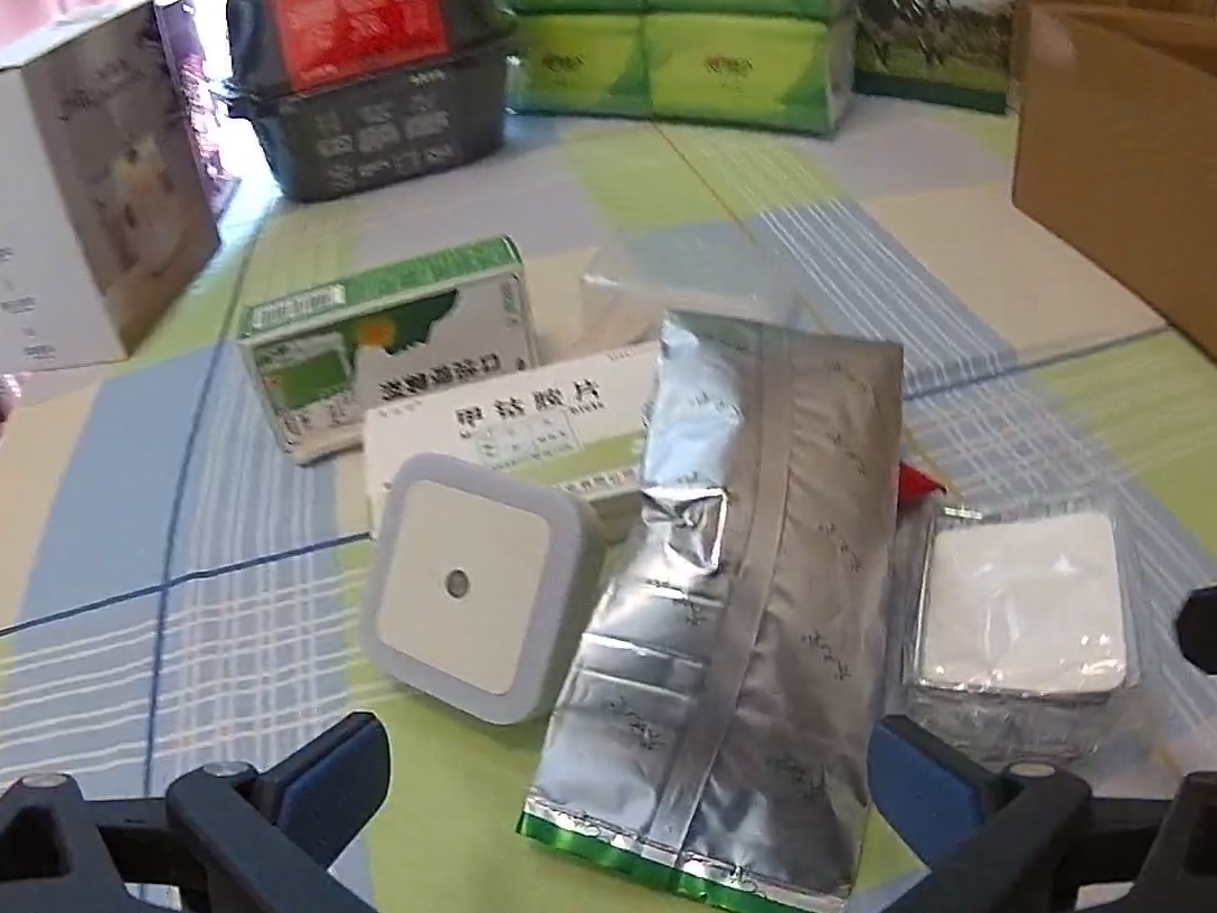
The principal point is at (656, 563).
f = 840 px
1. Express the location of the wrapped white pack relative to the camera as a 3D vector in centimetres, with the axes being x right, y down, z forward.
(10.5, 2.2, 20.5)
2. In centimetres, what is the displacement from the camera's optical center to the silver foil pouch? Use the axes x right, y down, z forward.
(2.5, 1.7, 19.6)
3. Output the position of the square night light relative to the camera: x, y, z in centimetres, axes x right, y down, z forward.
(-4.0, 1.6, 21.8)
